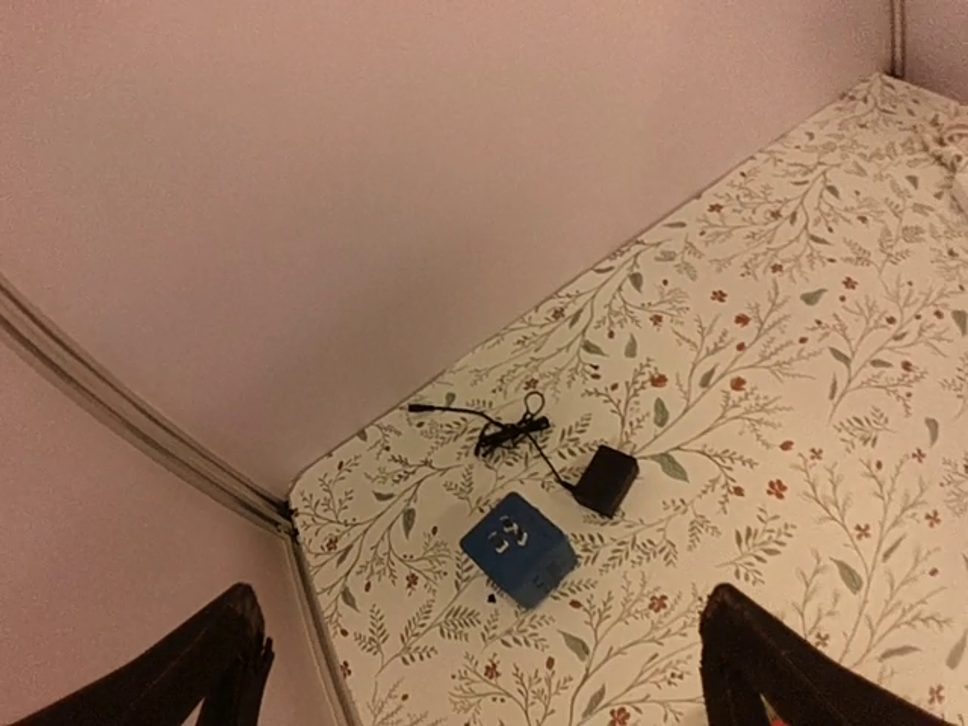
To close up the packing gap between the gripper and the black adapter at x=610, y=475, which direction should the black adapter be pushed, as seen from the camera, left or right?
left
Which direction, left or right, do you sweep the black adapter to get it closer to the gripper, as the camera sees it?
left
